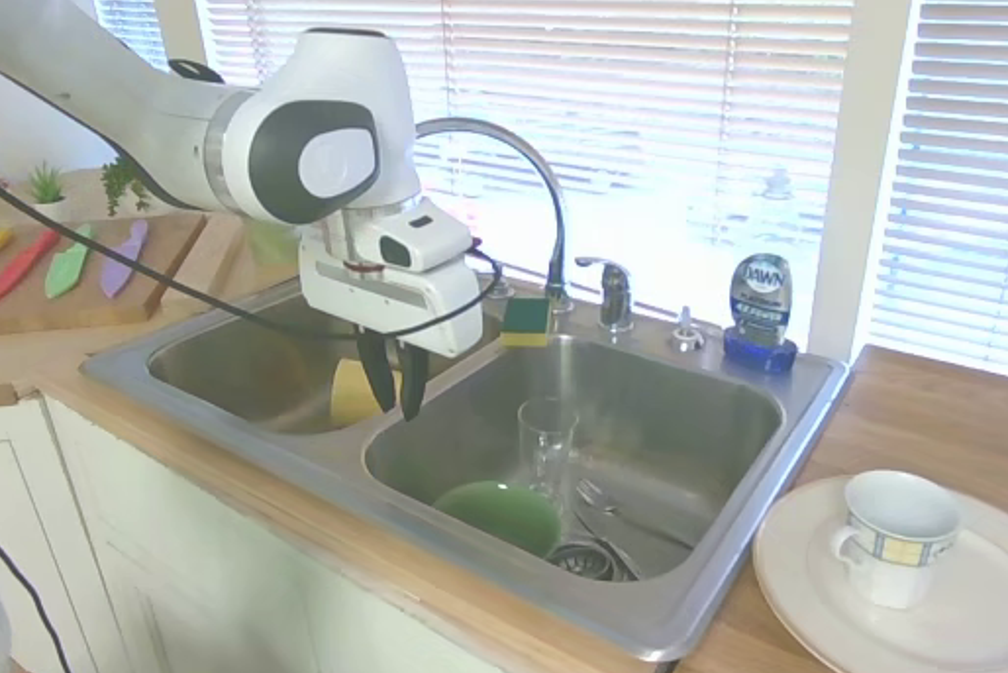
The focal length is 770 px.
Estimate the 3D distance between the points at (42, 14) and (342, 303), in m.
0.359
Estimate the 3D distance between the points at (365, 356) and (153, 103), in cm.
28.4
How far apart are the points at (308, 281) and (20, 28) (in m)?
0.368
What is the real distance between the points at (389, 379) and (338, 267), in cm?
12.4
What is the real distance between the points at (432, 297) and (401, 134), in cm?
12.9
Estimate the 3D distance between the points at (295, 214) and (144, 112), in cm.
13.4
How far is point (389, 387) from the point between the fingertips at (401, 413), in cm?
2.8
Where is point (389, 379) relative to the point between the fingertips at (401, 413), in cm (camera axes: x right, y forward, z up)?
-1.2, 0.1, 3.2
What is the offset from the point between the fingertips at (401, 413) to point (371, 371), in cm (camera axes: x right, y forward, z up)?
-2.5, -1.6, 4.1
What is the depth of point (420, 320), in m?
0.643
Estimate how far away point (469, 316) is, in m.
0.635
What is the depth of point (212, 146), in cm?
52.2
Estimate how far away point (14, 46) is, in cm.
38.9
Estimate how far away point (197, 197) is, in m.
0.557
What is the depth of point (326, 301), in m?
0.719
